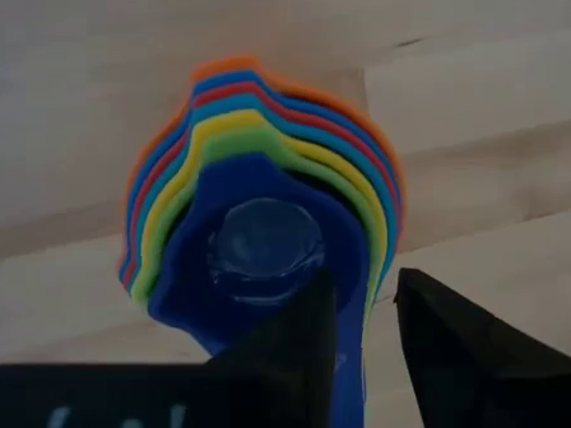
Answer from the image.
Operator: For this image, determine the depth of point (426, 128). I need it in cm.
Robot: 17.2 cm
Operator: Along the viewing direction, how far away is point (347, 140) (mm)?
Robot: 109 mm
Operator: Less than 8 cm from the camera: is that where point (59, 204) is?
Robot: no
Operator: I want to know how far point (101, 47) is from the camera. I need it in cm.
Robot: 14.6 cm
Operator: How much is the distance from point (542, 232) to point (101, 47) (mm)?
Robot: 219 mm
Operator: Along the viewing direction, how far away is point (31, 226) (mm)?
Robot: 173 mm
